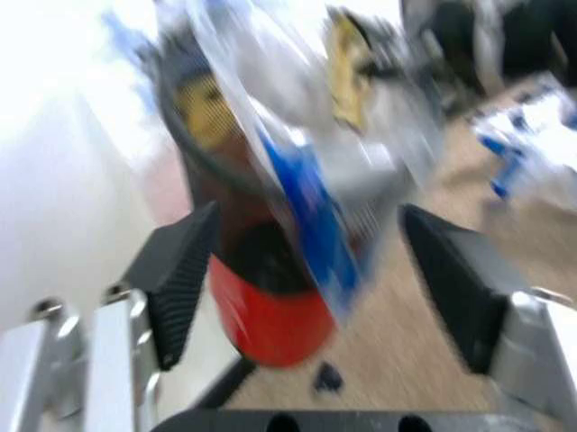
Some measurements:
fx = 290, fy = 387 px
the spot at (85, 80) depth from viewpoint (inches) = 14.2
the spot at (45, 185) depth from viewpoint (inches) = 14.1
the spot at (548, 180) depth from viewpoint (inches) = 23.1
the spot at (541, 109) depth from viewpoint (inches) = 29.6
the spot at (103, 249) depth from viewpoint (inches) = 16.1
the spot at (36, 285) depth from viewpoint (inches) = 14.7
